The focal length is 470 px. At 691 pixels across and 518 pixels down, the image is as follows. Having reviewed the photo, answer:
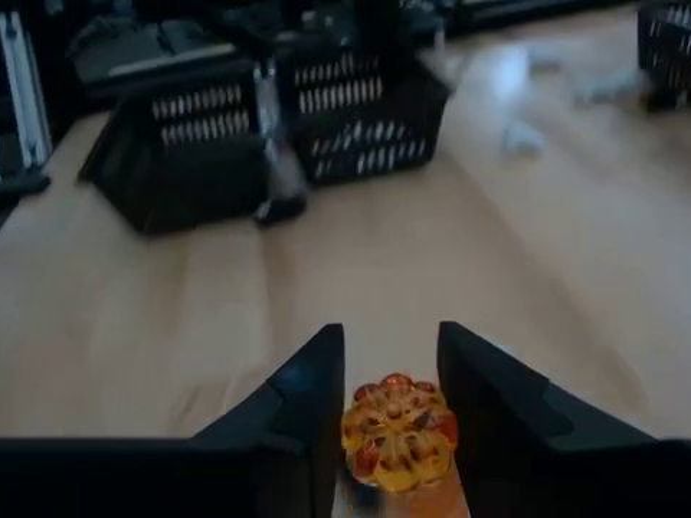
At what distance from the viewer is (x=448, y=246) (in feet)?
0.848

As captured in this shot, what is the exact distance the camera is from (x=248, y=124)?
40.1cm

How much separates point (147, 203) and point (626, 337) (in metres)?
0.261

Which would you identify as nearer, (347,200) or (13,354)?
(13,354)

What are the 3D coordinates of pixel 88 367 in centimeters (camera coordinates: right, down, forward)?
(-12.4, 5.2, 22.5)

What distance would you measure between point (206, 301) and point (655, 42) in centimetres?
37.2

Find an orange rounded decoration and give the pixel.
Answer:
(399, 430)

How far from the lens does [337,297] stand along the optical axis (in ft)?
0.787

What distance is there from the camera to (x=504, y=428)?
6.9cm

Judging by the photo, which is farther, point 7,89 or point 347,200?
point 7,89

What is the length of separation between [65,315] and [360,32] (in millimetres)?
319

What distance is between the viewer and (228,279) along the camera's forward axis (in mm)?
263

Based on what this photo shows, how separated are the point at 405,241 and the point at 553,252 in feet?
0.256

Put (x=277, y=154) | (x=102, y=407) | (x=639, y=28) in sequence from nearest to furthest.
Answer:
1. (x=102, y=407)
2. (x=277, y=154)
3. (x=639, y=28)

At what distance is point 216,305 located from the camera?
24.7cm

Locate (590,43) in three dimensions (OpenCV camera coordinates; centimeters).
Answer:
(25.3, -22.2, 48.3)

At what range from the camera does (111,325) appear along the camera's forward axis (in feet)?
0.807

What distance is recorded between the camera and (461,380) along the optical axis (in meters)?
0.086
